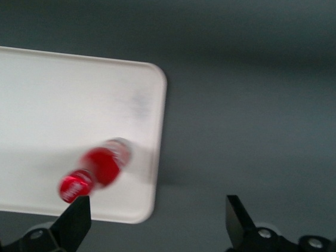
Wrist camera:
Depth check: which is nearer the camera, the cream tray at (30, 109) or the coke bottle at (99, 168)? coke bottle
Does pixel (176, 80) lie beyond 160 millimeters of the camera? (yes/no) yes
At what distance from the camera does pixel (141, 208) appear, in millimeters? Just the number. 392
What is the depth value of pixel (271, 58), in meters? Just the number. 0.386
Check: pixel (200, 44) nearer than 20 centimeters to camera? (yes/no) no
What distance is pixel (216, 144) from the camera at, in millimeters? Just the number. 392
